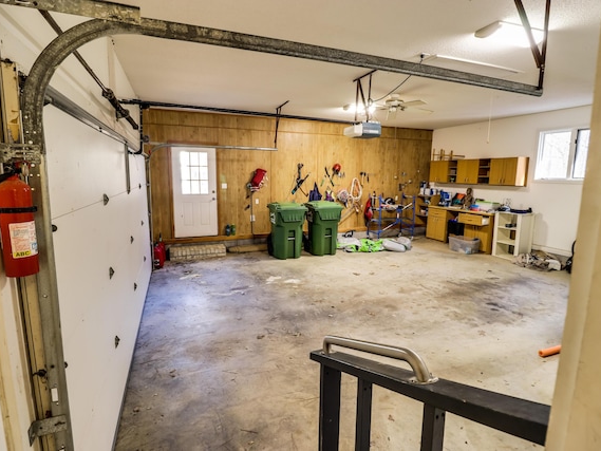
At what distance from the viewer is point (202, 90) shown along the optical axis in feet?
15.5

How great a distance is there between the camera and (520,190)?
22.2ft

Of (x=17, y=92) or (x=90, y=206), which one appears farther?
(x=90, y=206)

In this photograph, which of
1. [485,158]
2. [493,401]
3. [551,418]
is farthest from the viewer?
[485,158]

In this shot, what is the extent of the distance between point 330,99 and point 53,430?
5.23 meters

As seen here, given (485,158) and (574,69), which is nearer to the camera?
(574,69)

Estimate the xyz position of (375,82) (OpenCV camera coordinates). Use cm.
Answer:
(100, -190, 430)

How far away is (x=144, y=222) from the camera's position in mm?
4611

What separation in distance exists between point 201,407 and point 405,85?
173 inches

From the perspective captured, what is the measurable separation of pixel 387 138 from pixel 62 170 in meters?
7.92

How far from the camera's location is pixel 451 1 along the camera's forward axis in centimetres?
230

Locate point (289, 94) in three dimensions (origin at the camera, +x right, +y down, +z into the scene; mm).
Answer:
(-167, -2043, 5006)

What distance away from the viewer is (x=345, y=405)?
2.35m

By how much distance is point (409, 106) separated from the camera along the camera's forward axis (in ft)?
15.1

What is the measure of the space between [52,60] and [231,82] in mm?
3549

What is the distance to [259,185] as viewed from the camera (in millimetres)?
6864

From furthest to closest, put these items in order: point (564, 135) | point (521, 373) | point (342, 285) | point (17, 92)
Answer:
1. point (564, 135)
2. point (342, 285)
3. point (521, 373)
4. point (17, 92)

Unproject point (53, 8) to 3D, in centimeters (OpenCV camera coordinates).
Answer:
(-84, -74, 108)

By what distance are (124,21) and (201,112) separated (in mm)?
5406

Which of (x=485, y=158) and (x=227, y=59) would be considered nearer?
(x=227, y=59)

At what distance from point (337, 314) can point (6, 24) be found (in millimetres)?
3599

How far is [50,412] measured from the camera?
1126mm

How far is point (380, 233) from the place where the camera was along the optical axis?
8.27 metres
